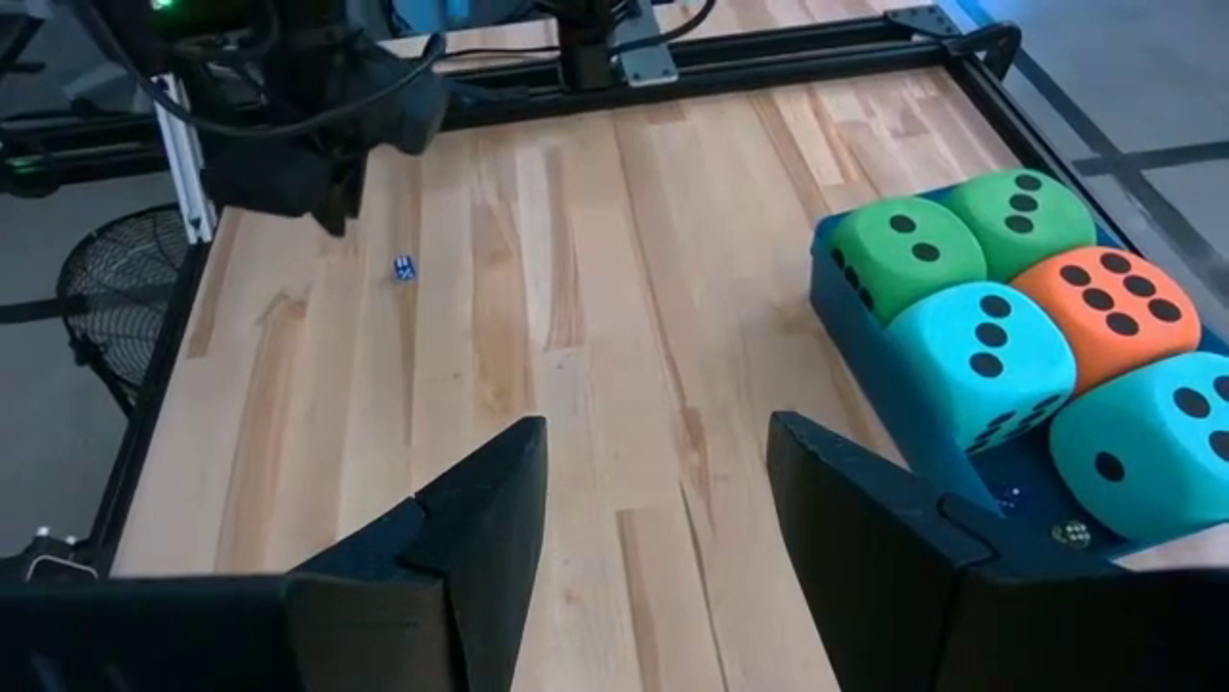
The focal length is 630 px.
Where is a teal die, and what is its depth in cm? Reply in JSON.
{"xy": [984, 348], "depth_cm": 34.8}
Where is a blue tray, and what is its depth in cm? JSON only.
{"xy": [1009, 481], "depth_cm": 38.0}
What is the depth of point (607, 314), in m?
0.482
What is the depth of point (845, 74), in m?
0.639
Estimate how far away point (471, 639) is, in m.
0.067
